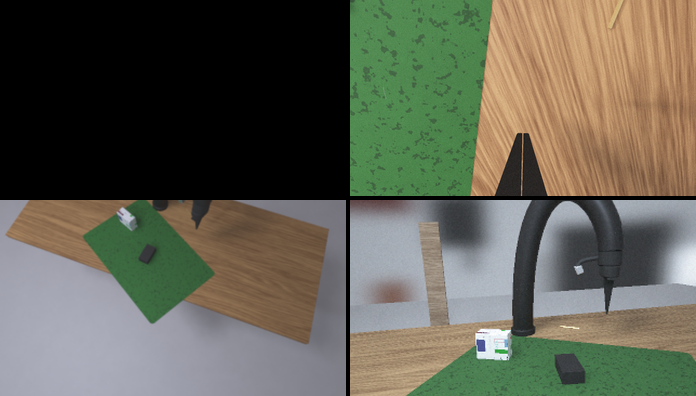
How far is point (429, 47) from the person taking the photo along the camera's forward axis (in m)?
0.208

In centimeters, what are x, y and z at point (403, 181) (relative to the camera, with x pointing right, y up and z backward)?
(-17.4, -12.2, -27.6)

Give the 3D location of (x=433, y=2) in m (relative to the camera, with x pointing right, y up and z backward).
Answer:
(-0.091, 0.097, -0.193)

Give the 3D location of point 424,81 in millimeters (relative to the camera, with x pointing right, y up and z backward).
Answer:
(-115, 20, -222)

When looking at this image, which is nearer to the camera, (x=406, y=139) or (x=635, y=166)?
(x=406, y=139)

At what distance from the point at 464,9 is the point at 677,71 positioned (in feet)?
0.832

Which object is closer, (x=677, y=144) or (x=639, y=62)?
(x=639, y=62)

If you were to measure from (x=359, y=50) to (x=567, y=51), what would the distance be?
231 millimetres

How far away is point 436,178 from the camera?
0.275 m

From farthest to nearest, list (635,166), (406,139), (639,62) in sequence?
1. (635,166)
2. (406,139)
3. (639,62)

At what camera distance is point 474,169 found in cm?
27.1

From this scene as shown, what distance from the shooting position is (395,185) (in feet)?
0.911

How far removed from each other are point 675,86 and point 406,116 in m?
0.336

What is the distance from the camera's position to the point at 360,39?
204 millimetres

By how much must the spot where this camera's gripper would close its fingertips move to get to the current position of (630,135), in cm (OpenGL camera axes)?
(14.7, -2.1, -10.4)

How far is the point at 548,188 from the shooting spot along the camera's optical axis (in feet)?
0.943

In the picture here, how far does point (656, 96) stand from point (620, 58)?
7.3 cm

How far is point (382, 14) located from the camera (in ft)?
0.641

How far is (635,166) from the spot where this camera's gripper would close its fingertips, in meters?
0.218

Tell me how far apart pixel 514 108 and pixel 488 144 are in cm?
6.4

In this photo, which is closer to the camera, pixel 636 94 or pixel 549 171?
pixel 636 94

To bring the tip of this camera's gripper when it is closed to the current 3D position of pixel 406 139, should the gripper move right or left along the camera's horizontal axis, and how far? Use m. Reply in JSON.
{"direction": "left", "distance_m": 0.154}

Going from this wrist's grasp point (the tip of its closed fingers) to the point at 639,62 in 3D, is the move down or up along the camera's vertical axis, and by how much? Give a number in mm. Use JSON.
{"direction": "up", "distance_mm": 71}

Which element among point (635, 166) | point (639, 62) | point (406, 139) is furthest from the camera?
point (635, 166)

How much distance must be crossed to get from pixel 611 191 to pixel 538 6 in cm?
28.5

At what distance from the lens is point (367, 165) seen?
0.865 ft

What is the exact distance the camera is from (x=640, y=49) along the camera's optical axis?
0.707ft
